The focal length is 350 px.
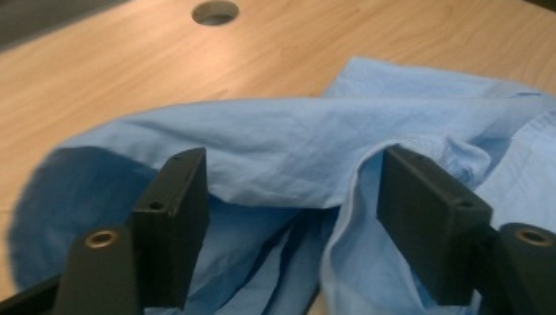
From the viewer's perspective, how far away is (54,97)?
278 mm

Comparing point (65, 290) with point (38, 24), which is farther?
point (38, 24)

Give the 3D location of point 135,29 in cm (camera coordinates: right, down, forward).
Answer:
(-14.3, -12.9, 33.7)

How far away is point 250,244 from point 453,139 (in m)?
0.117

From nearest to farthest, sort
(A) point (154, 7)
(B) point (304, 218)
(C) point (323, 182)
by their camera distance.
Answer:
(C) point (323, 182) → (B) point (304, 218) → (A) point (154, 7)

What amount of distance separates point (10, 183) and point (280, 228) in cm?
19.1

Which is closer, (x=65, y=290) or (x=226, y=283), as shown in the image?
(x=65, y=290)

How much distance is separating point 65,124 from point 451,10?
379mm

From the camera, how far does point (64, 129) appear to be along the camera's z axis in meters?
0.258

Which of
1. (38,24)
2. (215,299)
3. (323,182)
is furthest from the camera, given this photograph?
(38,24)

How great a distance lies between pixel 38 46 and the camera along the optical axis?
0.320 meters

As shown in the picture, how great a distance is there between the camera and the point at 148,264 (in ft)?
0.229

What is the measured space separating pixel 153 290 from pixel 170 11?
34.8cm

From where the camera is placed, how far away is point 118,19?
347 mm

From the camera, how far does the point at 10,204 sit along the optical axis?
0.218m

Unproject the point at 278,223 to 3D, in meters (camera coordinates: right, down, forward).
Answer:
(0.000, 0.037, 0.195)

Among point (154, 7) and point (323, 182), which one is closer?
point (323, 182)

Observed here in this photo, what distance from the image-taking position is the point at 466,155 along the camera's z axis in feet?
0.576

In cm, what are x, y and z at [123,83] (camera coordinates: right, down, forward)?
(-13.4, -6.4, 28.9)

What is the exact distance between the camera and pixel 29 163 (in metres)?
0.239

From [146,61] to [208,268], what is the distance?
212mm

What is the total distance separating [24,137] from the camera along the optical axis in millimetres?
252

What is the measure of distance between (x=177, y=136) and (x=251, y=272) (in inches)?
3.82
